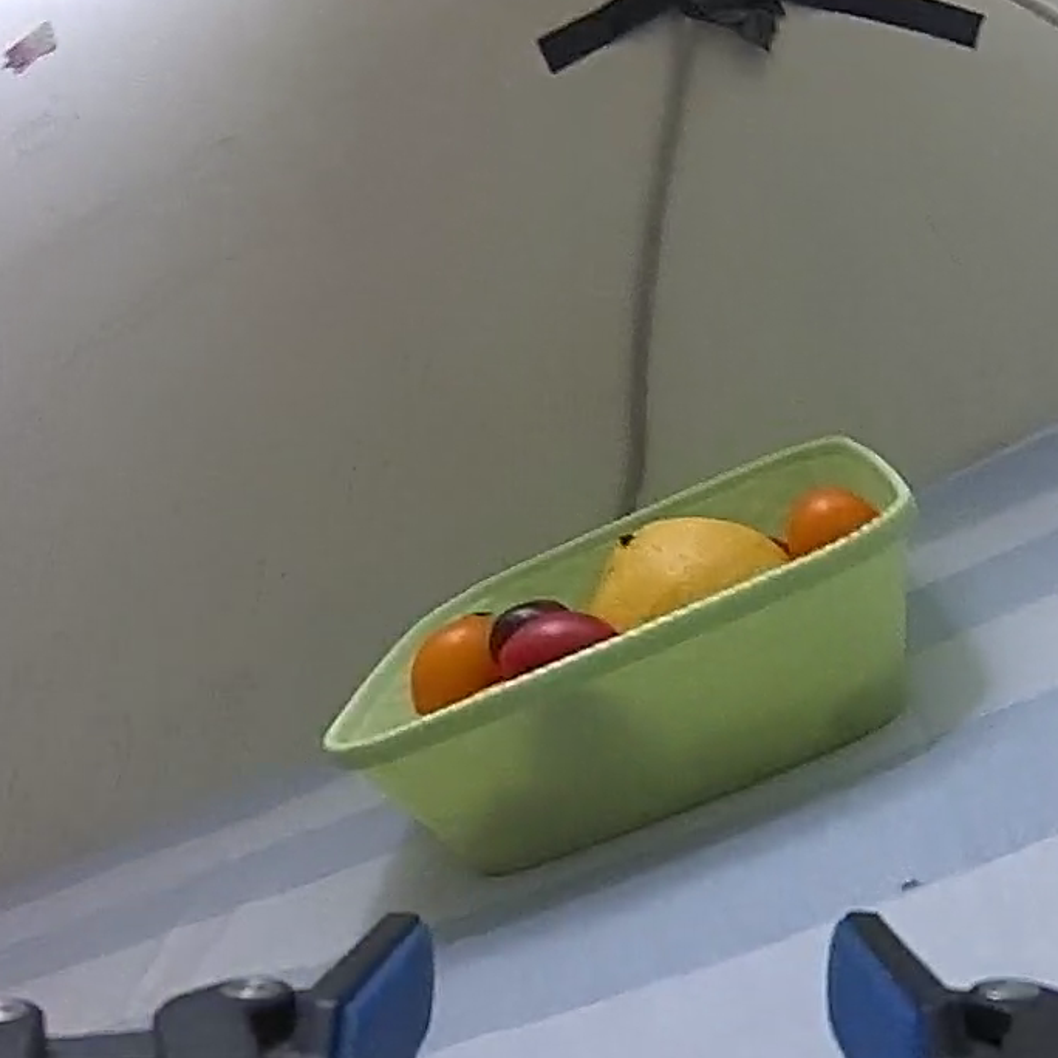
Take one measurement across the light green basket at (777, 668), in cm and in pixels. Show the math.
Real size ≈ 14.8 cm
Opposite edges: (375, 782), (904, 557)
Size in pixels = √((904 - 375)² + (782 - 557)²) = 575 px
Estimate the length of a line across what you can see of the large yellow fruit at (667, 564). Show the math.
Real size ≈ 4.8 cm
Opposite edges: (592, 597), (753, 528)
Size in pixels = √((753 - 592)² + (597 - 528)²) = 175 px
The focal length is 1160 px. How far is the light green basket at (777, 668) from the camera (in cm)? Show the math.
Distance = focal length · real size / size in pixels = 1160 · 14.8 / 575 = 29.9 cm
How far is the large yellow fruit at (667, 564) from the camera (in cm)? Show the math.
Distance = focal length · real size / size in pixels = 1160 · 4.8 / 175 = 31.8 cm
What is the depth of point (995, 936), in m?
0.20
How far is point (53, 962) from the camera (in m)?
0.42
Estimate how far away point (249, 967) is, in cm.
32.9
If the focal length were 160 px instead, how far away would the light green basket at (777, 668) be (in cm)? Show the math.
Distance = focal length · real size / size in pixels = 160 · 14.8 / 575 = 4.1 cm
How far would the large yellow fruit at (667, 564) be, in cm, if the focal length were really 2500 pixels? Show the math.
Distance = focal length · real size / size in pixels = 2500 · 4.8 / 175 = 68.6 cm
